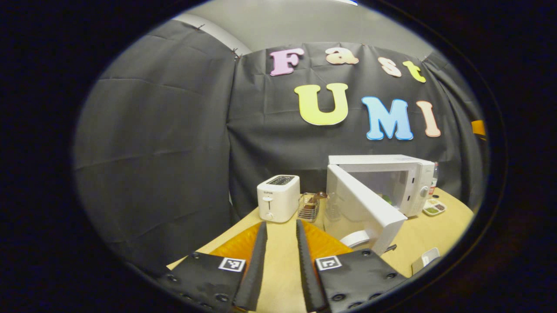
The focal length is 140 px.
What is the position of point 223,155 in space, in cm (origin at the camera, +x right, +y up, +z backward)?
(-37.9, 2.1, -89.2)

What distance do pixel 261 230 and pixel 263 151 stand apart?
2.594ft

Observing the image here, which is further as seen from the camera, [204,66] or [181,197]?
[204,66]

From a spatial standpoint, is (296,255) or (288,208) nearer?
(296,255)

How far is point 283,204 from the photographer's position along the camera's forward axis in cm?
51.2

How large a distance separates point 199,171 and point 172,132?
30.0 cm

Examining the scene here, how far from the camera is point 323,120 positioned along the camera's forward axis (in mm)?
790

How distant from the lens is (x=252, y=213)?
0.613 meters

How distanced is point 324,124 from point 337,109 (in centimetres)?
14.8

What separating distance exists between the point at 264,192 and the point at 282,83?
85.2 centimetres

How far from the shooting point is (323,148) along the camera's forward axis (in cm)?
81.4

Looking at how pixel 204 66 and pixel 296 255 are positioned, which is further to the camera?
pixel 204 66

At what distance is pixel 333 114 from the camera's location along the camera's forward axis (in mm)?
771

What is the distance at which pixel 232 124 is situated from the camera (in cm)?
93.4

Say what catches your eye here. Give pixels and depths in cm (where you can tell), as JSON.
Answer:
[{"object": "white microwave", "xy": [391, 171]}, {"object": "white toaster", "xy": [278, 197], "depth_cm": 50.5}, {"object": "wire basket", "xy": [308, 206]}]

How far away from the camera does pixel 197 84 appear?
0.665 meters

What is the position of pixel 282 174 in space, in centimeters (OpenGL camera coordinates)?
(2.2, -11.7, -89.2)

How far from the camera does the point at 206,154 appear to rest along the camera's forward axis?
764 mm
